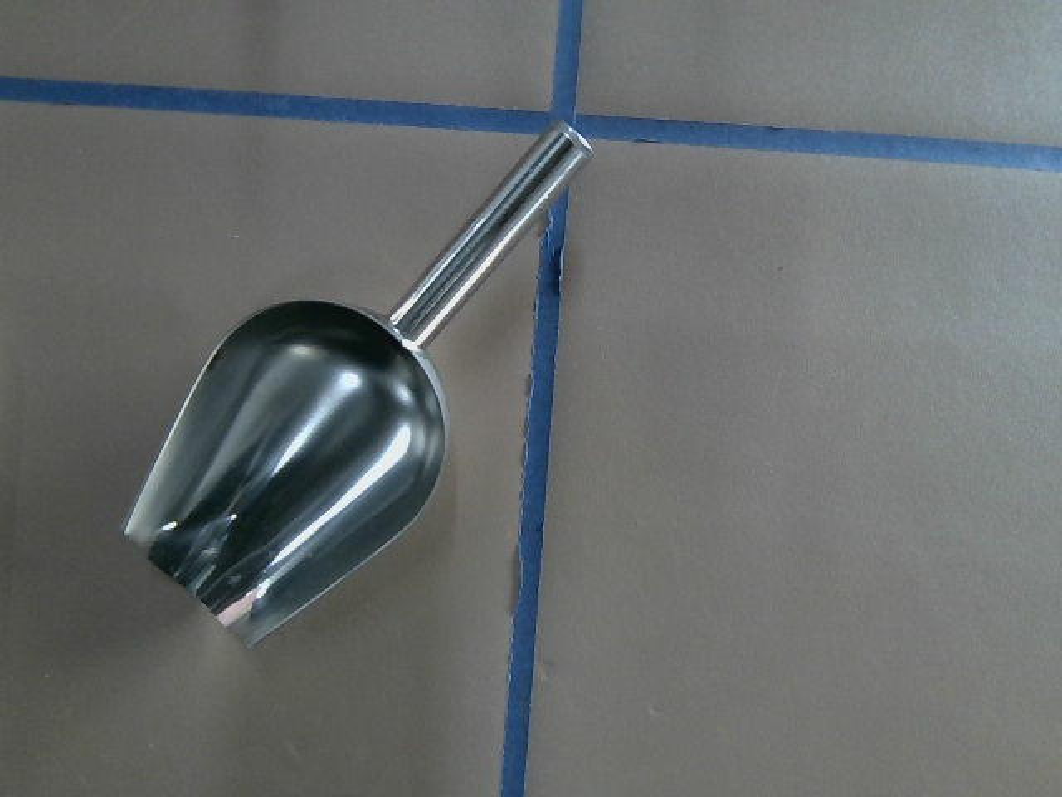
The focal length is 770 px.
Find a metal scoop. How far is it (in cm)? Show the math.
Pixel: (301, 457)
Edges: (172, 576), (575, 174)
Span in the image = √((575 - 172)² + (576 - 174)²) = 569 px
True span ≈ 22.2 cm
Depth = focal length · true span / span in the image = 770 · 22.2 / 569 = 30.0 cm
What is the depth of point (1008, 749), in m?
0.32
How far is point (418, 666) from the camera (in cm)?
32.5
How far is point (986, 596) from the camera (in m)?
0.32
